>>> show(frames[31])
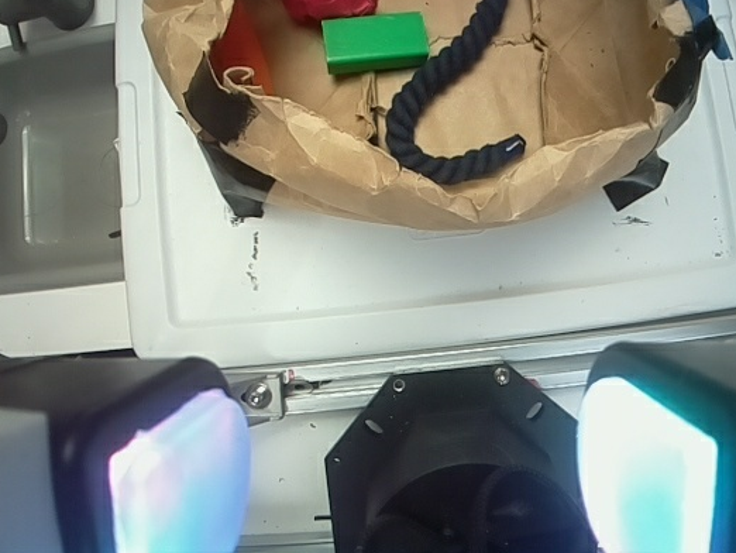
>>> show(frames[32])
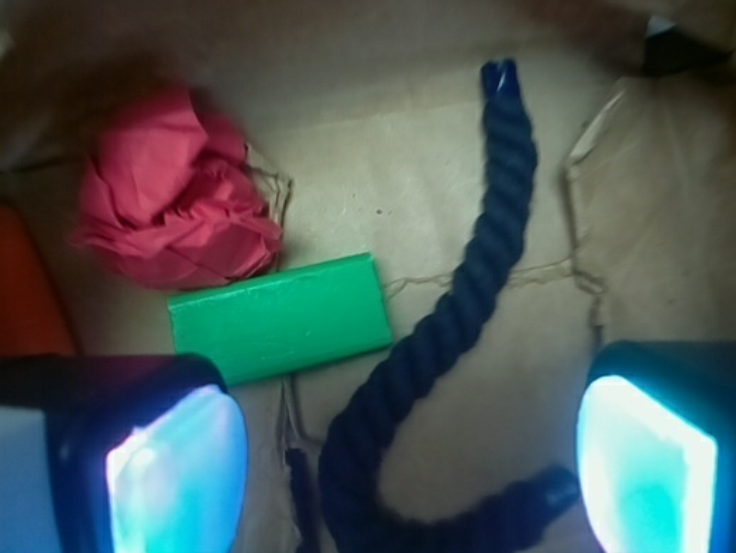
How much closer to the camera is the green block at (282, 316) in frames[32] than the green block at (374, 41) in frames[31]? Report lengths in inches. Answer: 5.4
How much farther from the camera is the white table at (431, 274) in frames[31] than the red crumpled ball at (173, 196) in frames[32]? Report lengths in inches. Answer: 6.7
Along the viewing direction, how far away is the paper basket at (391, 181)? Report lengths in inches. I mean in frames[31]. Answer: 6.4
